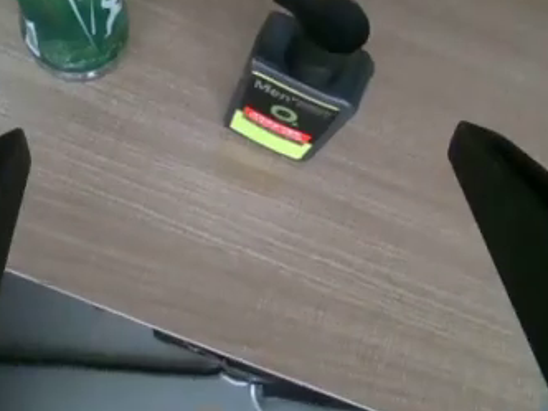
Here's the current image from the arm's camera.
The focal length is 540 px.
Say whether pixel [499, 103] sits closer to the lens than pixel [139, 169] does. Answer yes or no.
Answer: No.
Give the pixel coordinates of the black pump bottle.
Answer: [304, 73]
how far apart pixel [481, 274] and pixel [299, 35]
Answer: 8.8 inches.
